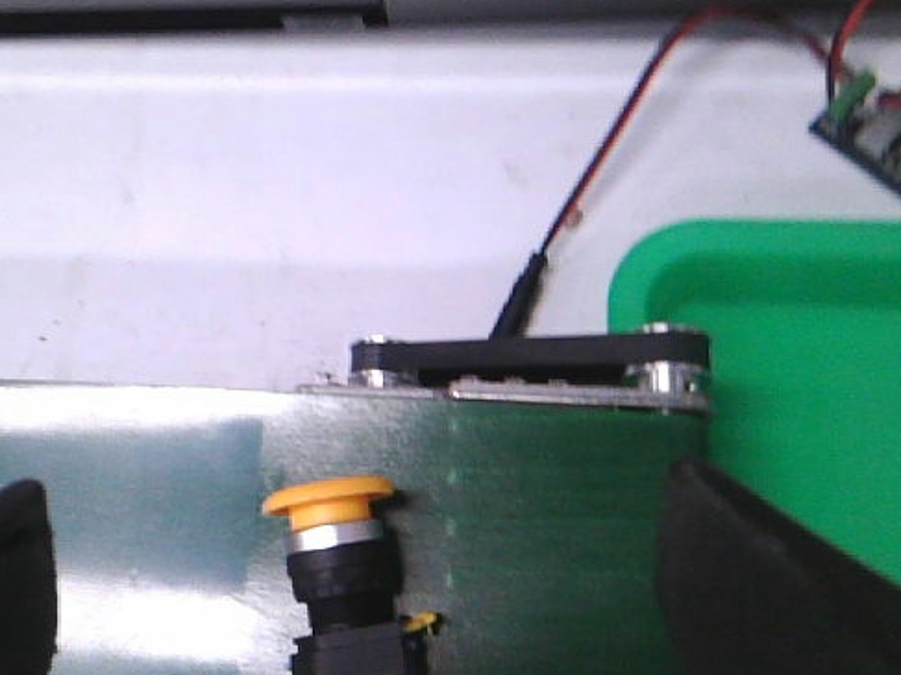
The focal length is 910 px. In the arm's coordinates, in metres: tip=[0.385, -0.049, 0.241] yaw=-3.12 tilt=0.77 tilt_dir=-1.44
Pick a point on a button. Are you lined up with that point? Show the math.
Button: at (339, 600)
Going straight down, the gripper lands at: (432, 620)
Gap right in the image ≈ -0.026 m
Gap up in the image ≈ 0.006 m
Image right, in the arm's axes = (cos(yaw), sin(yaw)) = (cos(-3.12), sin(-3.12)) = (-1.000, -0.022)
Image up, in the arm's axes = (-sin(yaw), cos(yaw)) = (0.022, -1.000)
Move = gap right × image right + gap up × image up = -0.026 × (-1.000, -0.022) + 0.006 × (0.022, -1.000) = (0.026, -0.005) m
Goal = tip + move = (0.385, -0.049) + (0.026, -0.005) = (0.411, -0.054) m
Distance to move = √(0.026² + (-0.005)²) = 0.026 m
Lined up (within 0.02 m)? 0.026 ≥ 0.02, so no
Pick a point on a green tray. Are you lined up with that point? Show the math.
Green tray: at (816, 370)
Going straight down, the gripper lands at: (432, 620)
Gap right in the image ≈ 0.142 m
Gap up in the image ≈ 0.087 m
Image right, in the arm's axes = (cos(yaw), sin(yaw)) = (cos(-3.12), sin(-3.12)) = (-1.000, -0.022)
Image up, in the arm's axes = (-sin(yaw), cos(yaw)) = (0.022, -1.000)
Move = gap right × image right + gap up × image up = 0.142 × (-1.000, -0.022) + 0.087 × (0.022, -1.000) = (-0.140, -0.090) m
Goal = tip + move = (0.385, -0.049) + (-0.140, -0.090) = (0.245, -0.139) m
Distance to move = √((-0.140)² + (-0.090)²) = 0.166 m
Lined up (within 0.02 m)? 0.166 ≥ 0.02, so no
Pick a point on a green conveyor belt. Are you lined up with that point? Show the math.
Green conveyor belt: at (134, 611)
Going straight down, the gripper lands at: (432, 620)
Gap right in the image ≈ -0.090 m
Gap up in the image ≈ 0.005 m
Image right, in the arm's axes = (cos(yaw), sin(yaw)) = (cos(-3.12), sin(-3.12)) = (-1.000, -0.022)
Image up, in the arm's axes = (-sin(yaw), cos(yaw)) = (0.022, -1.000)
Move = gap right × image right + gap up × image up = -0.090 × (-1.000, -0.022) + 0.005 × (0.022, -1.000) = (0.090, -0.003) m
Goal = tip + move = (0.385, -0.049) + (0.090, -0.003) = (0.475, -0.052) m
Distance to move = √(0.090² + (-0.003)²) = 0.090 m
Lined up (within 0.02 m)? 0.090 ≥ 0.02, so no
